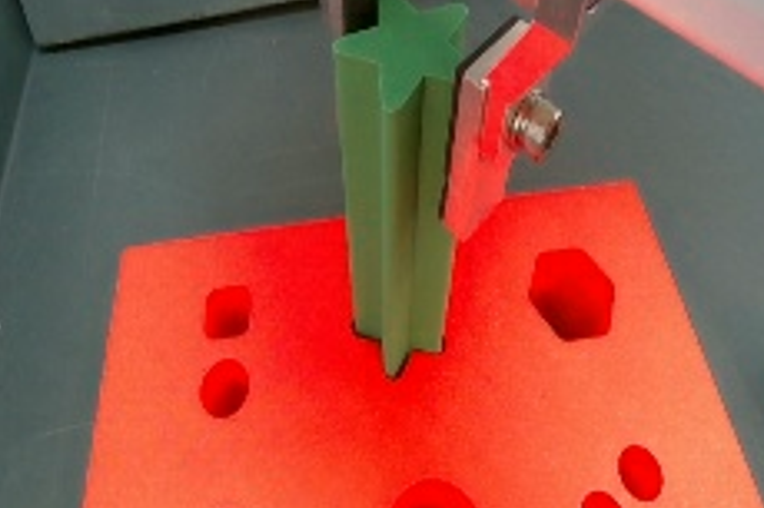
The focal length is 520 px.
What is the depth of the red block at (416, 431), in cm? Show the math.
Physical size ≈ 22.7 cm
Endpoints: (97, 431), (732, 431)
Size in pixels = 732 - 97 = 635 px
Depth = focal length × physical size / size in pixels = 520 × 22.7 / 635 = 18.6 cm
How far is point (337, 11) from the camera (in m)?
0.128
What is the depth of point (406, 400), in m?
0.187
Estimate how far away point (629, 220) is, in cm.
22.2
